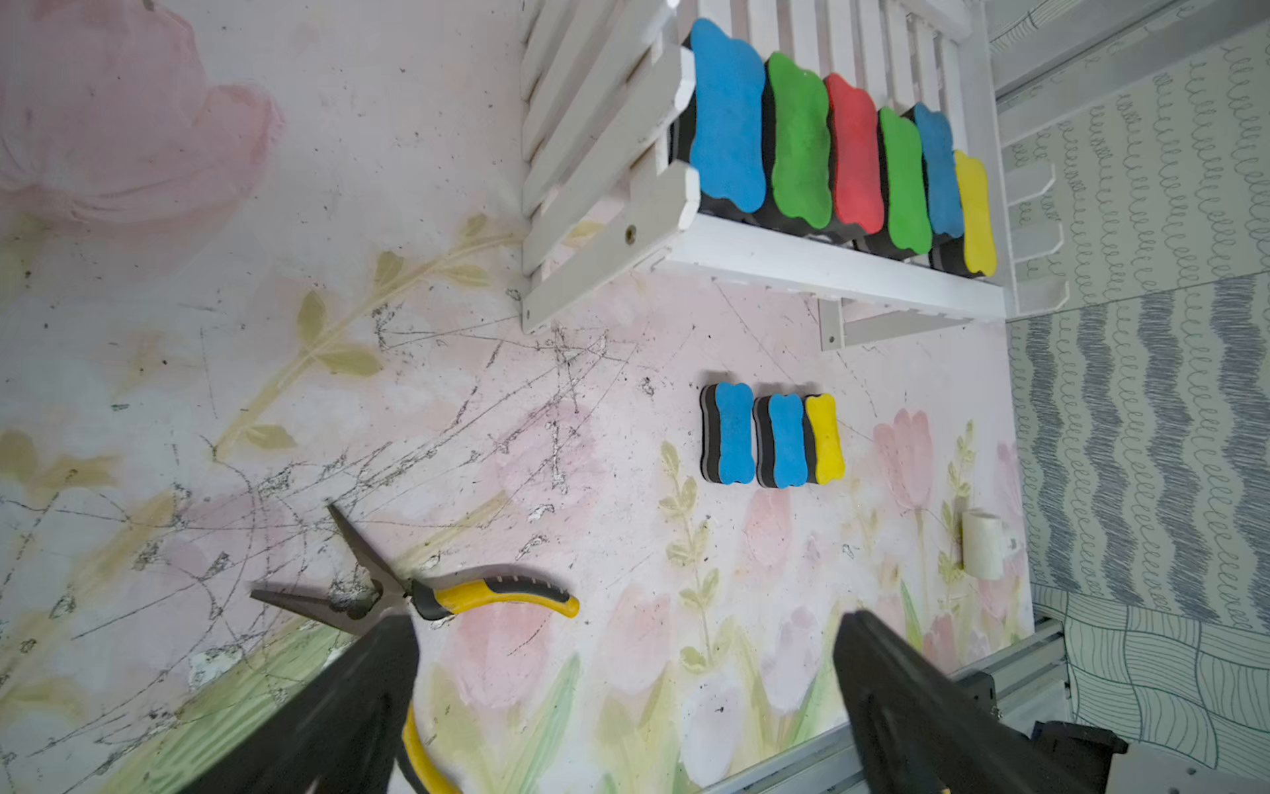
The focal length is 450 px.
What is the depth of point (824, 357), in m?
0.422
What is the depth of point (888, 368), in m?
0.469
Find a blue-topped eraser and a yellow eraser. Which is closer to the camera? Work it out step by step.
Blue-topped eraser: pixel (932, 122), depth ~ 25.4 cm
Yellow eraser: pixel (827, 467), depth ~ 37.8 cm
Comparison: 25.4 < 37.8
Answer: blue-topped eraser
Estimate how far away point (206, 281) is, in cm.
21.2
